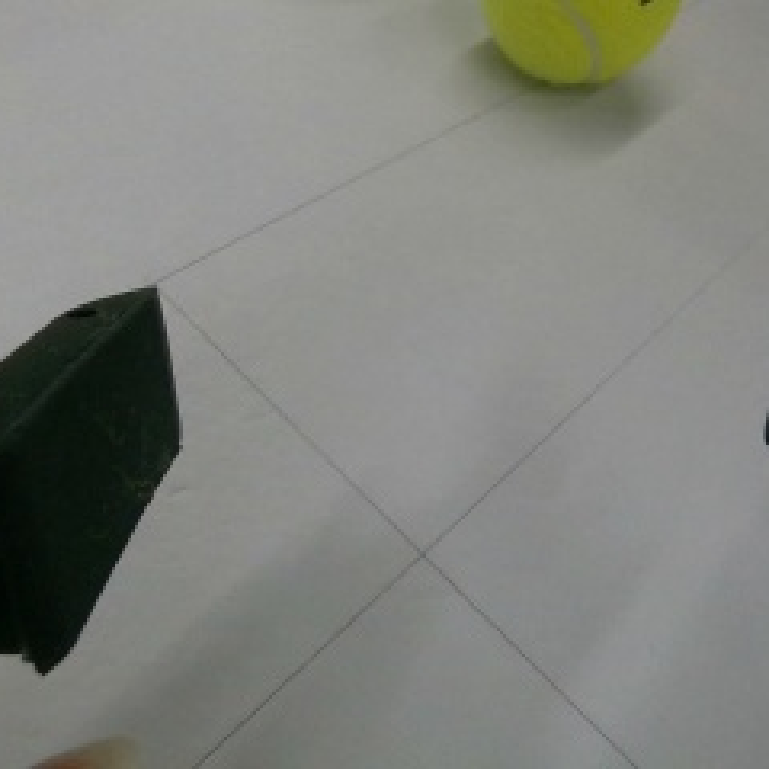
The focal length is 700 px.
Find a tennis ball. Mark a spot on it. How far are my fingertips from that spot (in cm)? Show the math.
Where the fingertips would meet: at (460, 354), depth ≈ 10.8 cm
Tennis ball: at (571, 40), depth ≈ 21.1 cm
Ahead = object depth - fingertip depth = 21.1 - 10.8 = 10.3 cm
Right of the fingertips ≈ 3.9 cm
Down from the fingertips ≈ -10.1 cm
Distance = sqrt(ahead^2 + right^2 + down^2) = sqrt(10.3^2 + 3.9^2 + (-10.1)^2) = 14.9 cm
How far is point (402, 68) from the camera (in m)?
0.235
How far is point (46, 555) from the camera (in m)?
0.067
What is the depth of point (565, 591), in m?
0.136
